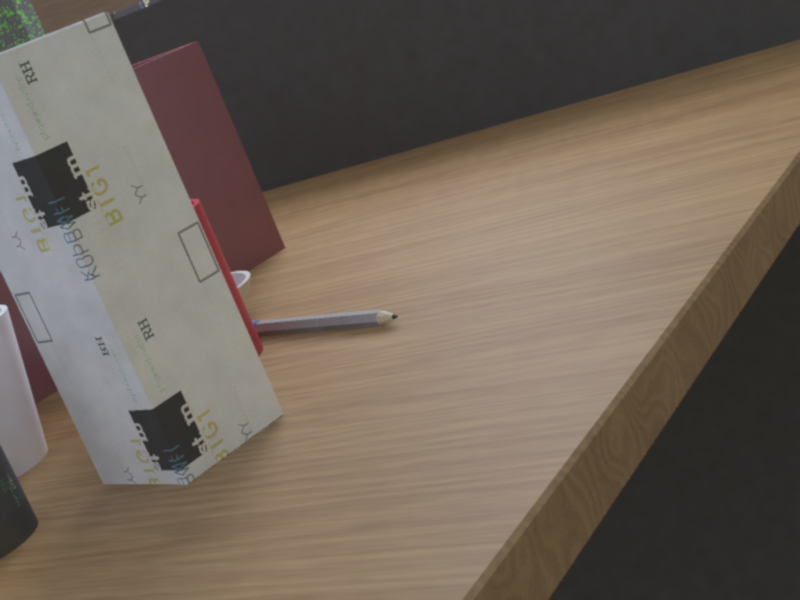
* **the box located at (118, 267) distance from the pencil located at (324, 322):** 0.191 meters
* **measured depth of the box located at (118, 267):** 0.618 meters
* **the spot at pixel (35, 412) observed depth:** 0.773 meters
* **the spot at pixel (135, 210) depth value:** 0.627 meters
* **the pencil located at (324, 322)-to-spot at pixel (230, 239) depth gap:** 0.245 meters
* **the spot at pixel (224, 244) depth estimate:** 1.028 meters
